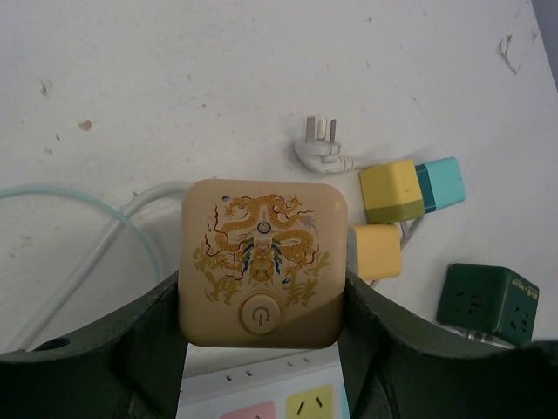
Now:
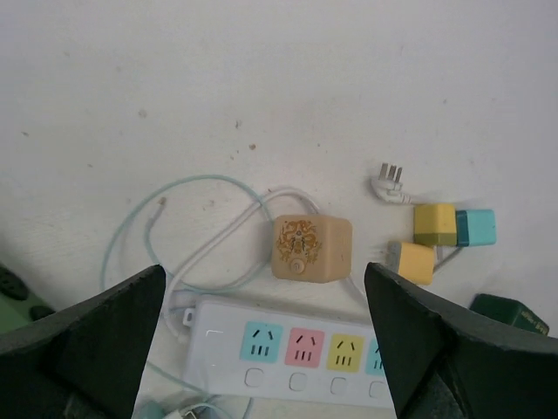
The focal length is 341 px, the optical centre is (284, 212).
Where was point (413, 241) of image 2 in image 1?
[367, 220]
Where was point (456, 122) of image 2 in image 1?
[389, 48]
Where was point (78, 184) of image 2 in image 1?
out of view
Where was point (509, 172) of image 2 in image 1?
[456, 105]
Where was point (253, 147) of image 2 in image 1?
[87, 125]
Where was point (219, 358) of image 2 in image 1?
out of view
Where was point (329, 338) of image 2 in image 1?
[282, 405]
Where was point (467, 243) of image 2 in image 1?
[434, 207]
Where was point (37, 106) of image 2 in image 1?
out of view
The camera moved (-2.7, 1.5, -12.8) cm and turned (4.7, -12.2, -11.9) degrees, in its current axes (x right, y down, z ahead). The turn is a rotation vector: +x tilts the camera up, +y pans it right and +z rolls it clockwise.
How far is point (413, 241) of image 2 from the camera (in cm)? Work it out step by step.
Same point in image 1: (367, 220)
Lens distortion: small
Without the rotation = (367, 220) rotated by (-4.7, 12.2, 11.9) degrees = (443, 276)
Shift in y = 276 - 241 = 35 px
Pixels from centre = 276 - 212 = 64 px
Depth = (focal length · move down - pixels from centre · move ahead) / shift = (341 · 1.5 - 64 · (-12.8)) / 35 = (511.5 - (-819.2)) / 35 = 1330.7 / 35 = 38.0 cm
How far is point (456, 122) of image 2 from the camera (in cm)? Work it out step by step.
Same point in image 1: (389, 48)
Lens distortion: small
Without the rotation = (389, 48) rotated by (-4.7, 12.2, 11.9) degrees = (502, 100)
Shift in x = 502 - 456 = 46 px
Pixels from centre = 502 - 284 = 218 px
Depth = (focal length · move right - pixels from centre · move ahead) / shift = (341 · (-2.7) - 218 · (-12.8)) / 46 = (-920.7 - (-2790.4)) / 46 = 1869.7 / 46 = 40.6 cm
